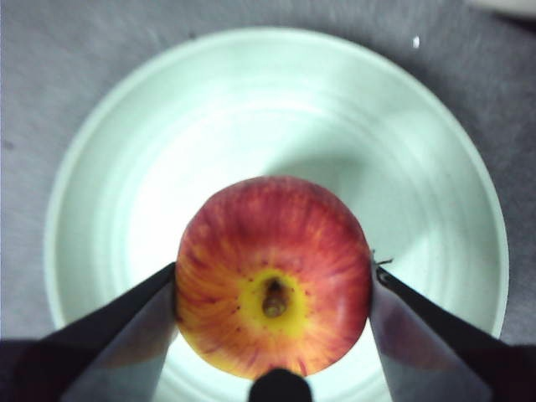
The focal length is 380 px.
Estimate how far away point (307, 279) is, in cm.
11.0
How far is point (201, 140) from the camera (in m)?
0.185
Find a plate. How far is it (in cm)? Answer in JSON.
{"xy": [233, 106], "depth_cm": 18.0}
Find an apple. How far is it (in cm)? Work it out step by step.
Position in the image: (272, 274)
Edges: (176, 277), (369, 277)
Span in pixels = 369 − 176 = 193 px
Actual span ≈ 5.9 cm
Depth = focal length × actual span / span in pixels = 380 × 5.9 / 193 = 11.6 cm
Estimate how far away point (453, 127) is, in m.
0.149
